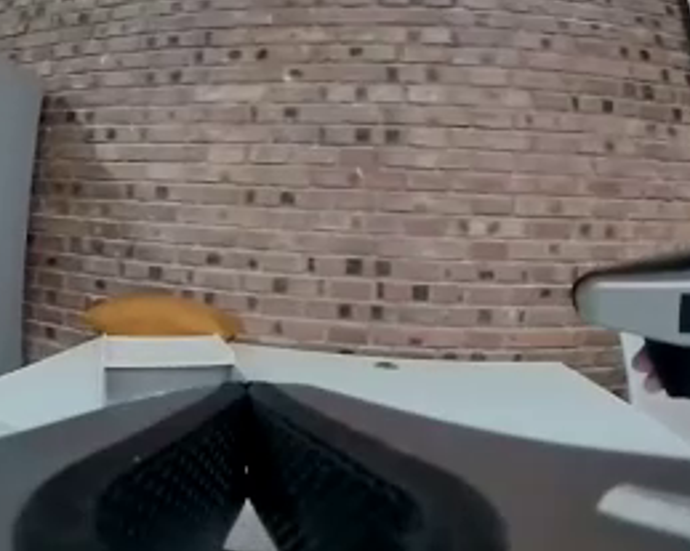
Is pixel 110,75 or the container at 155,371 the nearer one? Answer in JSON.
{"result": "container at 155,371"}
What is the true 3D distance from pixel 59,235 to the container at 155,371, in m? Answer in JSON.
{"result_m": 0.721}
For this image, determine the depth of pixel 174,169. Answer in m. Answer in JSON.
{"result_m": 1.045}
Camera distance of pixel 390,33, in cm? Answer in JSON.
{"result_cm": 103.7}
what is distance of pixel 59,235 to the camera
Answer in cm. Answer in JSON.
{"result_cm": 104.9}
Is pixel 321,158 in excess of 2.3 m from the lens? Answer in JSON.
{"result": false}
